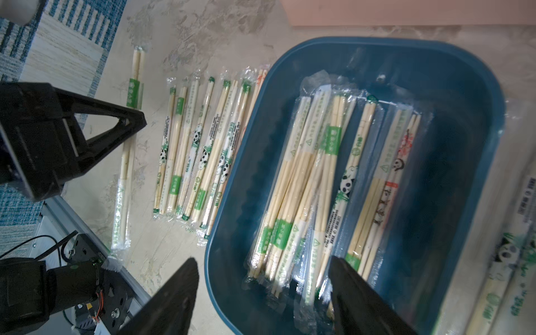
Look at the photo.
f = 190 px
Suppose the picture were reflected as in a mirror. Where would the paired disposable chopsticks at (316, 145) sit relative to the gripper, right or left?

left

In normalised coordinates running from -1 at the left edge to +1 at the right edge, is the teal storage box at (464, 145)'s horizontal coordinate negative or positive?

positive

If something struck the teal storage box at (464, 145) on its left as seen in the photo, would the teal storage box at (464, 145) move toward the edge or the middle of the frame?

the edge

